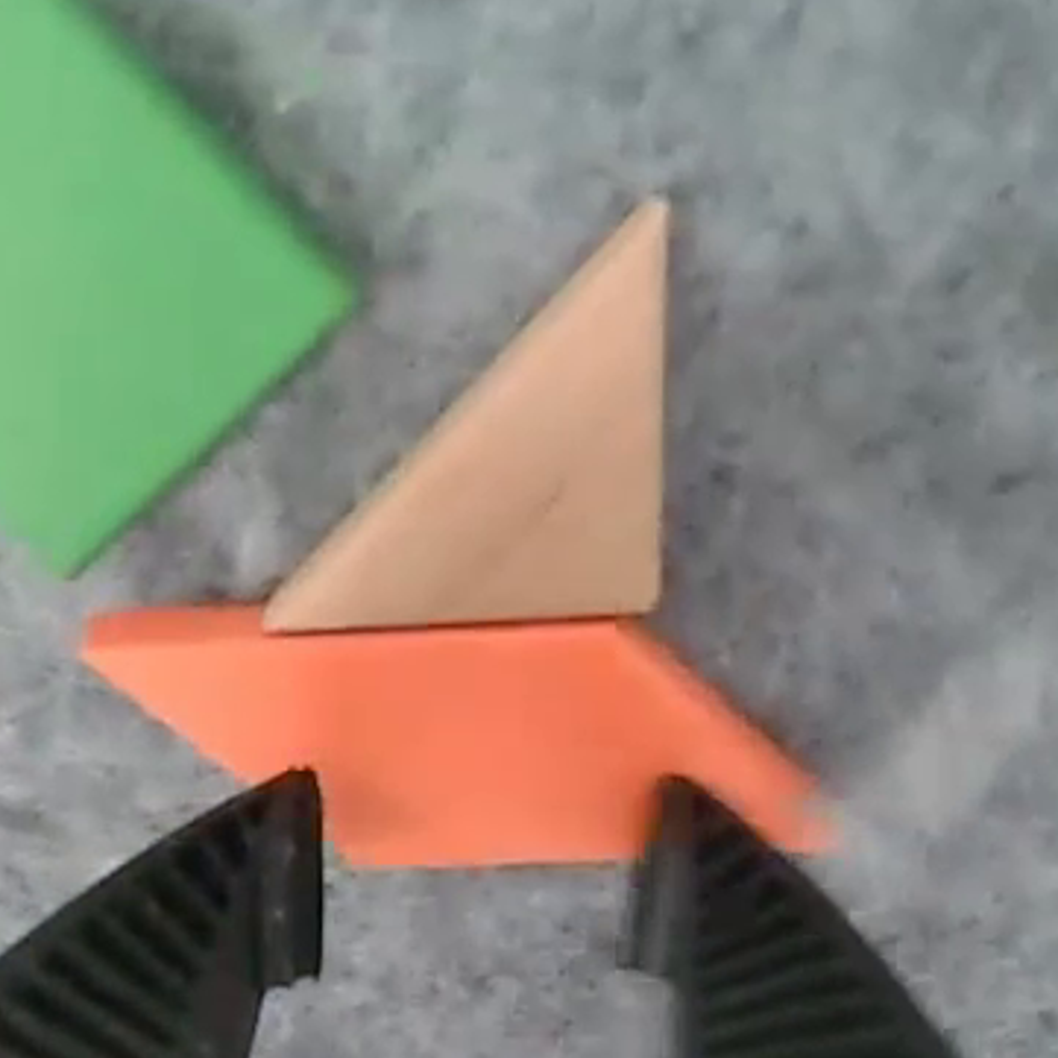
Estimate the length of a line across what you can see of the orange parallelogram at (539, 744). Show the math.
Real size ≈ 6.1 cm
Edges: (179, 730), (783, 754)
Size in the image = √((783 − 179)² + (754 − 730)²) = 604 px
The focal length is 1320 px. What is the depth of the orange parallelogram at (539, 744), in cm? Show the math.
Distance from the camera = focal length × real size / size in the image = 1320 × 6.1 / 604 = 13.3 cm
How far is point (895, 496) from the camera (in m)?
0.128
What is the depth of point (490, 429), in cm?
11.9
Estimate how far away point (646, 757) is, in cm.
13.2
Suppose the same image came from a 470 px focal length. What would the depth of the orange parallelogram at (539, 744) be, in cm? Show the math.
Distance from the camera = focal length × real size / size in the image = 470 × 6.1 / 604 = 4.7 cm
